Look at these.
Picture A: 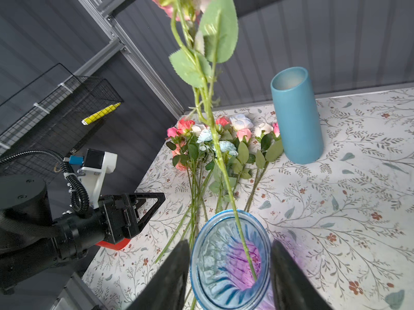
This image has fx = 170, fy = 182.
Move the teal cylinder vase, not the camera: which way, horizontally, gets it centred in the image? left
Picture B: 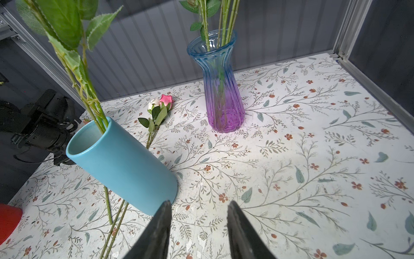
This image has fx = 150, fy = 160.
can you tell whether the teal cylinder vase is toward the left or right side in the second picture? left
